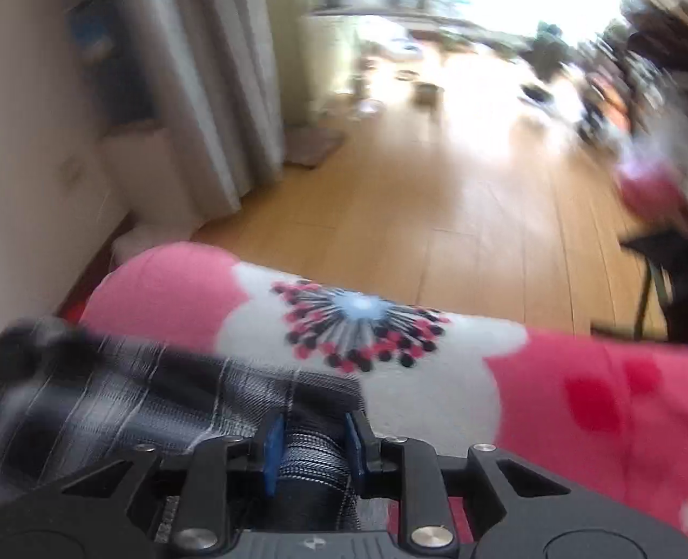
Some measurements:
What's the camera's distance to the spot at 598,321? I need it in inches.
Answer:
approximately 32.8 in
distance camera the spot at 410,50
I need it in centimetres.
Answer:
approximately 185.8 cm
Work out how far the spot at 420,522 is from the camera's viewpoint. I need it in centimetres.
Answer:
approximately 5.9 cm
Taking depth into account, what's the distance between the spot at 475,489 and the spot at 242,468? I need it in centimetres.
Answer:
approximately 5.2 cm
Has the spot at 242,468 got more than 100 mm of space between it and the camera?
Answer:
no
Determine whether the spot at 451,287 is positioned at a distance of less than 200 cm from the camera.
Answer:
yes
